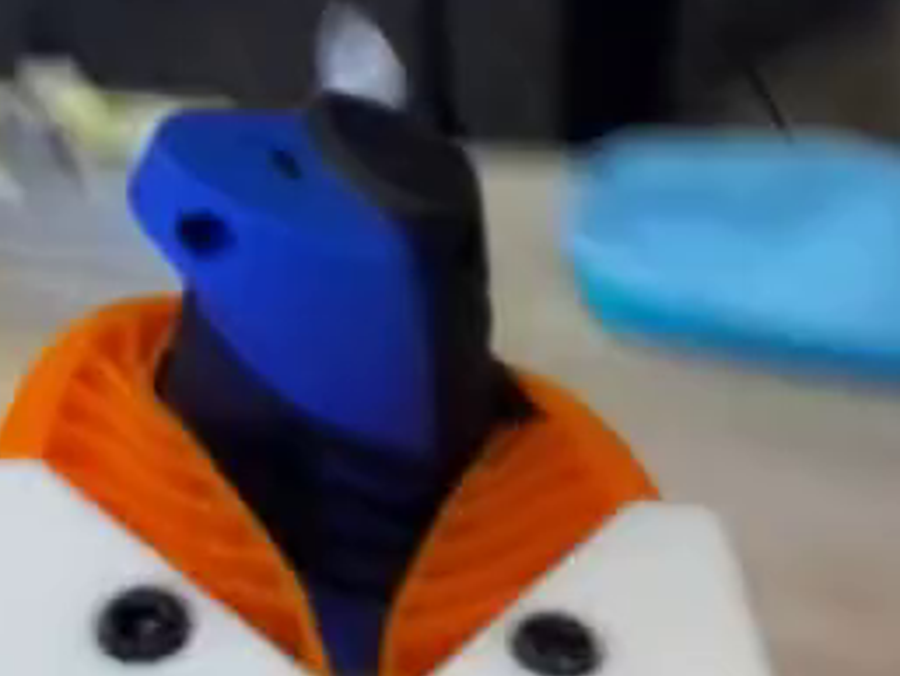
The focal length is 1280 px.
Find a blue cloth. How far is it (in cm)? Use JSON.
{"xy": [824, 253], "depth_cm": 59.4}
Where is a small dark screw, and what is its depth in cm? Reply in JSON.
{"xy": [148, 618], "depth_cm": 14.0}
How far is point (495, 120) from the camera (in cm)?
222.3
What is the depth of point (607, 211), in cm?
62.3
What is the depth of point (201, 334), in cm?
17.3
